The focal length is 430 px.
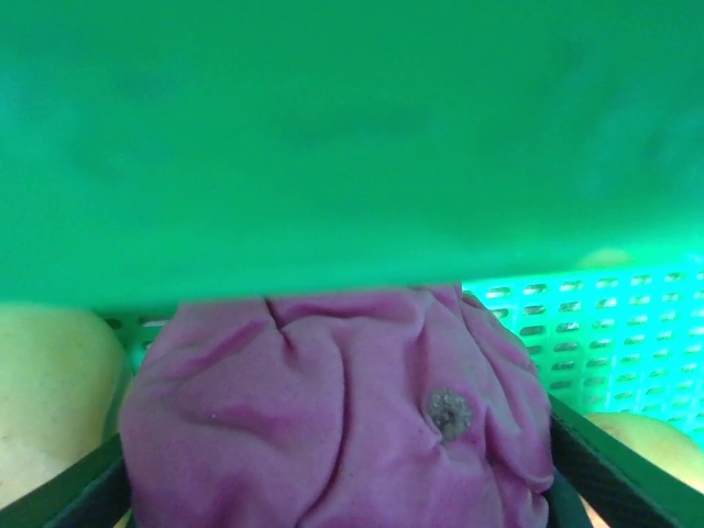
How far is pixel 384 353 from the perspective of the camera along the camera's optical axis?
3.02 inches

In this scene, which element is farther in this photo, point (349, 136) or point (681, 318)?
point (681, 318)

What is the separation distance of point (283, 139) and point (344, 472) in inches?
2.92

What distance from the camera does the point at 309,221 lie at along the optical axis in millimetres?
110

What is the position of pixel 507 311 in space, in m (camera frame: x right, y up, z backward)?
(0.047, -0.015, -0.124)

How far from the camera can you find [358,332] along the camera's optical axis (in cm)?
7.9

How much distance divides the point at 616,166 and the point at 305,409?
0.352 ft

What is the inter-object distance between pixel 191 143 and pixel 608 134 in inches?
4.28

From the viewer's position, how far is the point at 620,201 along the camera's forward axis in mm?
121

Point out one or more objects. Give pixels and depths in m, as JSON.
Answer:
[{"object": "purple fruit", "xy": [331, 418], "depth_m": 0.069}]

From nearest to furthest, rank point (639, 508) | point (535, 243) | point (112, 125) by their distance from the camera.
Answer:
point (639, 508), point (112, 125), point (535, 243)

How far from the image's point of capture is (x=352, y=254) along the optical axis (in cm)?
11.4

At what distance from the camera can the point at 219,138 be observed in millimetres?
101

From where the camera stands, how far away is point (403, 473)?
6.6 cm

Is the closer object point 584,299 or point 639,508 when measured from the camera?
point 639,508

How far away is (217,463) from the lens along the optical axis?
2.60 inches

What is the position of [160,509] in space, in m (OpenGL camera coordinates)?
(-0.029, -0.039, -0.066)

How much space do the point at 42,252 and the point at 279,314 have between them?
0.065 m
